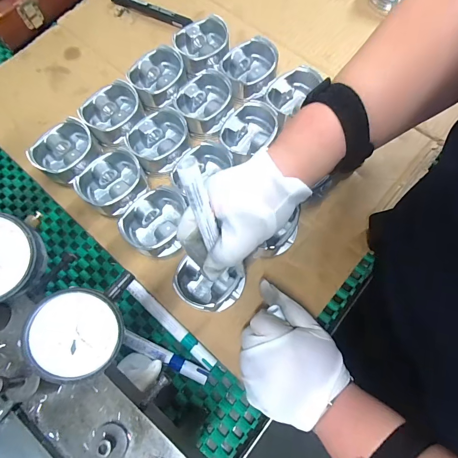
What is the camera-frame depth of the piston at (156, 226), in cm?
36.9
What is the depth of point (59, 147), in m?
0.38
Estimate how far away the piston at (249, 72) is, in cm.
41.7
